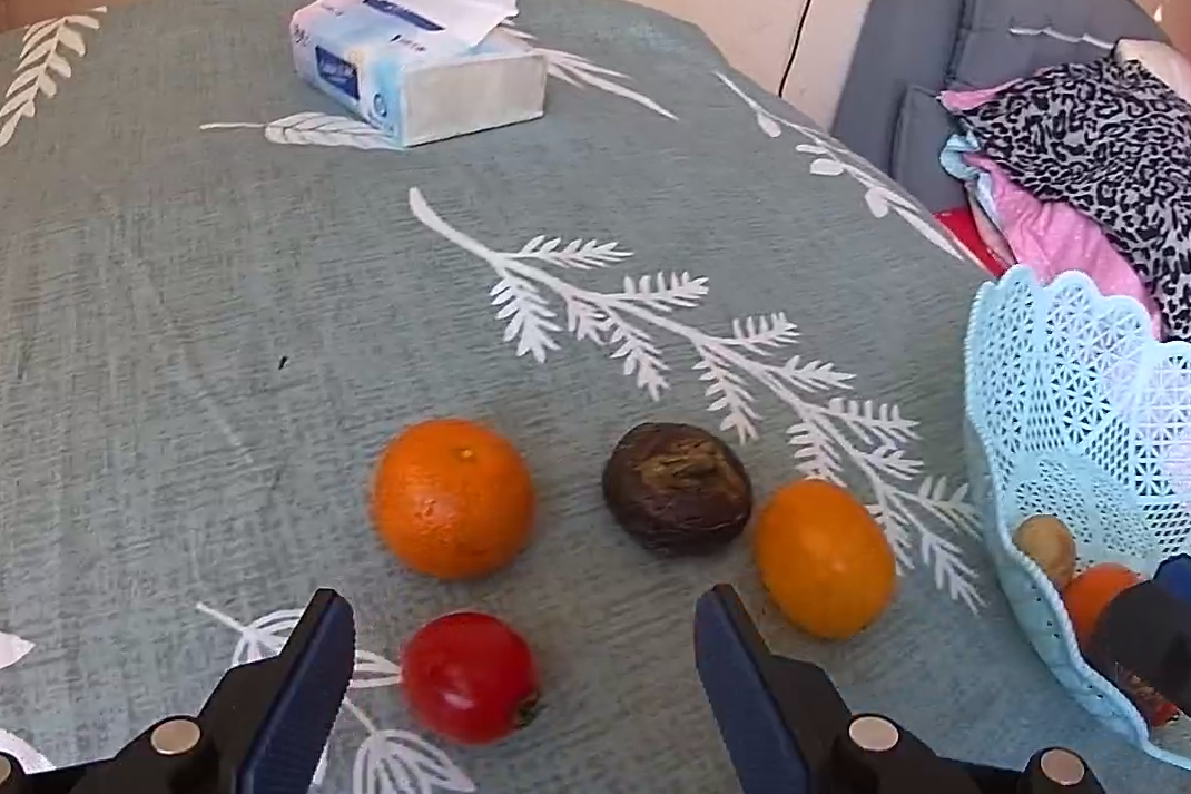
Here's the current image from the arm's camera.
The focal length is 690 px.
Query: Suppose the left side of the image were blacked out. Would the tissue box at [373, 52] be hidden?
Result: yes
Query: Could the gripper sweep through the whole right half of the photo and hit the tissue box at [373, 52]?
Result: no
